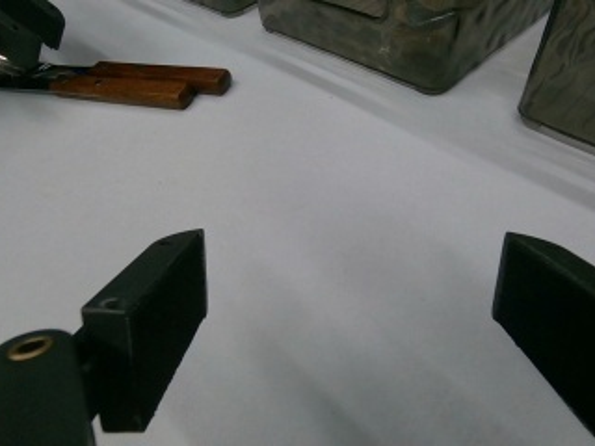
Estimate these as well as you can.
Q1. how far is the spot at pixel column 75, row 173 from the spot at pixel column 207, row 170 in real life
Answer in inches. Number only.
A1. 2.8

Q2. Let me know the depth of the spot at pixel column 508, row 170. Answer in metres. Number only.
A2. 0.170

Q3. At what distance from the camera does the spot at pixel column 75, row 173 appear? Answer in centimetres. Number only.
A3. 21.0

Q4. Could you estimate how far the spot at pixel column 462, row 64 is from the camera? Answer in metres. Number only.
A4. 0.207

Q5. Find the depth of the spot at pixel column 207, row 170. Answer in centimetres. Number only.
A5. 19.7

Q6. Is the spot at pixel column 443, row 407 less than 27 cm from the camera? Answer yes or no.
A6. Yes.

